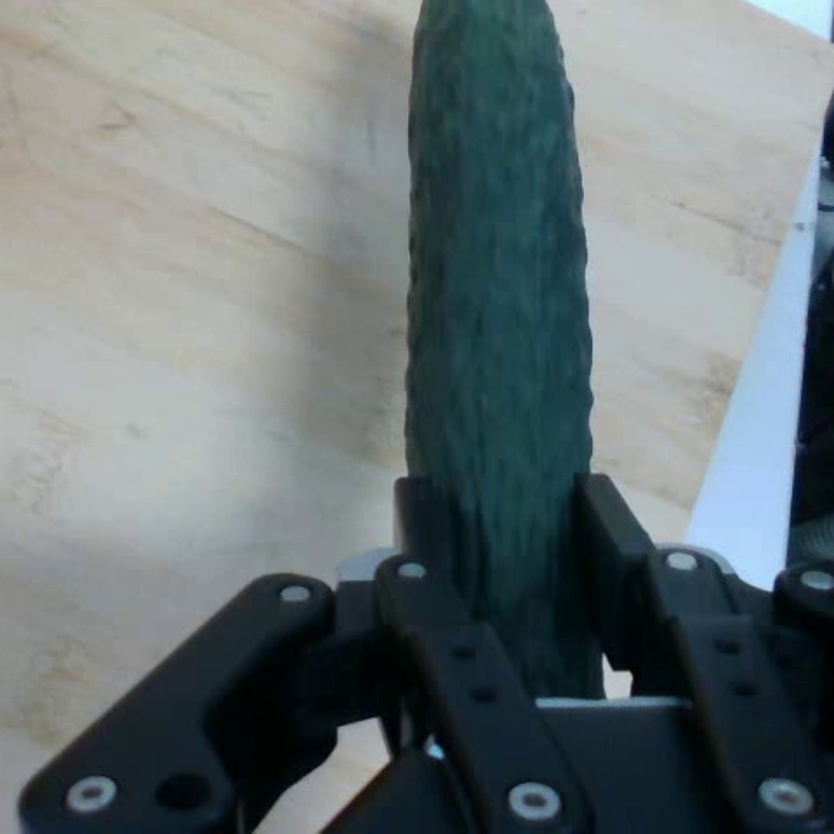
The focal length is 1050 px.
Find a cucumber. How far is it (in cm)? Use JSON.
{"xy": [499, 329], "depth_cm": 19.6}
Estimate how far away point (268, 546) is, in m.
0.275
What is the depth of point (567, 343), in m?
0.200
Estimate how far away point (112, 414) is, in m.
0.278
